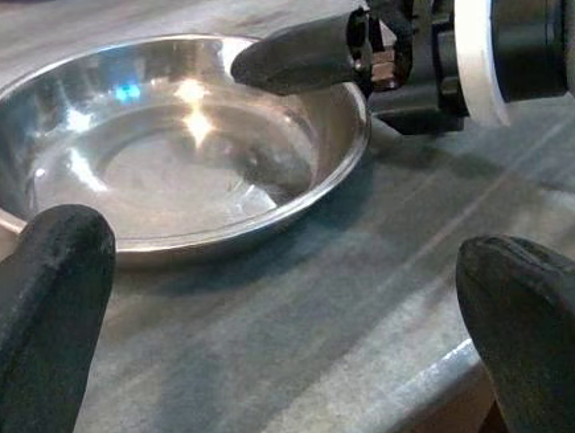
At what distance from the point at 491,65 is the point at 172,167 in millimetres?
127

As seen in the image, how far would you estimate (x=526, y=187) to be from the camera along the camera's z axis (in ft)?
0.707

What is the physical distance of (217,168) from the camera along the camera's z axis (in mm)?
225

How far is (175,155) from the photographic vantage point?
0.759ft

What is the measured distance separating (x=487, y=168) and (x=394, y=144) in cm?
3.8

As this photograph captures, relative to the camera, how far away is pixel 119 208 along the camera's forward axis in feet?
0.677

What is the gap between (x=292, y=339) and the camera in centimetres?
16.2

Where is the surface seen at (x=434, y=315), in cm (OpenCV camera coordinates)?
(4.5, 3.0, 17.0)

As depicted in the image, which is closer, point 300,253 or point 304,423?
point 304,423

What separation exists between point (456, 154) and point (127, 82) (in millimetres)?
157

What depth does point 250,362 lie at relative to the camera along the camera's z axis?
0.155m

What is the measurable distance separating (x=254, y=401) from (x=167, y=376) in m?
0.026

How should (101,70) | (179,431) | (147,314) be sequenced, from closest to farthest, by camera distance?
(179,431), (147,314), (101,70)

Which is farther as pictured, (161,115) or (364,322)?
(161,115)

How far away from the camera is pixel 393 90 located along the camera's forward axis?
205mm

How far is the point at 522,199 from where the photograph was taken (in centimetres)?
21.0

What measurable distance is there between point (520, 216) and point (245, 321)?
109mm

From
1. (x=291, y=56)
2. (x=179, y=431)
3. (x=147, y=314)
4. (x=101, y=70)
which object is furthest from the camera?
(x=101, y=70)

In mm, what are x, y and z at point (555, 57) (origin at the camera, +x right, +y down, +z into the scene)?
(85, -50, 175)

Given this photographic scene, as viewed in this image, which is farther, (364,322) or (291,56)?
(291,56)

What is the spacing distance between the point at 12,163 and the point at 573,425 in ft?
0.696

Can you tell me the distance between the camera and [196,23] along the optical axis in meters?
0.351

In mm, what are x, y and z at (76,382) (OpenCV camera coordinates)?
(-32, 25, 80)
